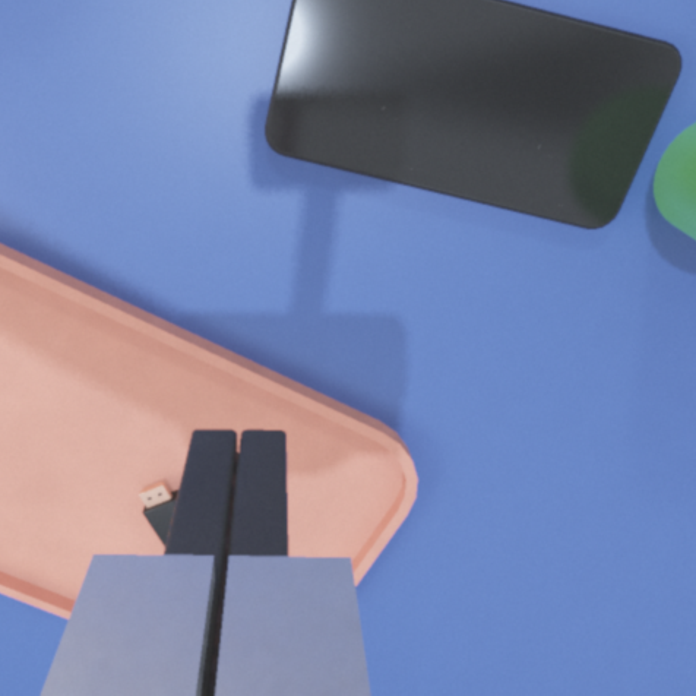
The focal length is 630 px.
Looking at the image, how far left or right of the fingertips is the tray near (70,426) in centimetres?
The lateral move that lines the hand up with the tray near (70,426) is 9.3 centimetres left.
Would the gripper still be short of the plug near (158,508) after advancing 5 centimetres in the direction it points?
yes
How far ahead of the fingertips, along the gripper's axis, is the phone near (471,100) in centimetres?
The phone near (471,100) lies ahead of the gripper tips, along the gripper axis, by 12.5 centimetres.
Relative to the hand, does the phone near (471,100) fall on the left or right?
In this image, the phone near (471,100) sits on the gripper's right.
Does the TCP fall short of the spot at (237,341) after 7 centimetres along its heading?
yes
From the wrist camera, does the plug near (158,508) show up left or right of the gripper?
The lateral correction needed for the plug near (158,508) is to the left.
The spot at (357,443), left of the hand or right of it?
Aligning the TCP with the spot at (357,443) requires a shift to the right.
